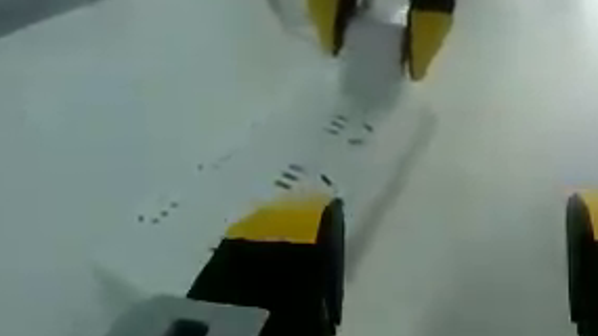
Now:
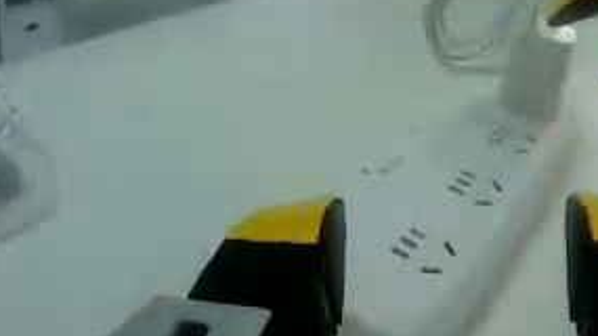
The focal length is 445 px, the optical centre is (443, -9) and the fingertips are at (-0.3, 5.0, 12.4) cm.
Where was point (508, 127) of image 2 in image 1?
[348, 110]
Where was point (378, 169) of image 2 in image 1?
[211, 164]
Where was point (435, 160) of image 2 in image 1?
[271, 146]
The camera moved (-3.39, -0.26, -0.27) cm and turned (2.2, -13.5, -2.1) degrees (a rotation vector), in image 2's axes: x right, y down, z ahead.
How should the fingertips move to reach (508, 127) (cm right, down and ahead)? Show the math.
Match in image 1: (348, 110)
Lens distortion: too large to triangulate
Estimated depth ≈ 24.4 cm
Right of the camera ≈ 3.8 cm
Down from the camera ≈ 7.7 cm
From the fingertips = (right, down, depth) − fingertips = (3.8, 7.7, 24.4) − (-0.3, 5.0, 12.4) = (4.1, 2.7, 12.0) cm
Between the fingers? no
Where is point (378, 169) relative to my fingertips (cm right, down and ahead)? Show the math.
Match in image 1: (211, 164)
Lens distortion: too large to triangulate
Estimated depth ≈ 21.0 cm
Right of the camera ≈ -3.2 cm
Down from the camera ≈ 8.9 cm
From the fingertips = (right, down, depth) − fingertips = (-3.2, 8.9, 21.0) − (-0.3, 5.0, 12.4) = (-2.9, 3.9, 8.6) cm
Between the fingers? no
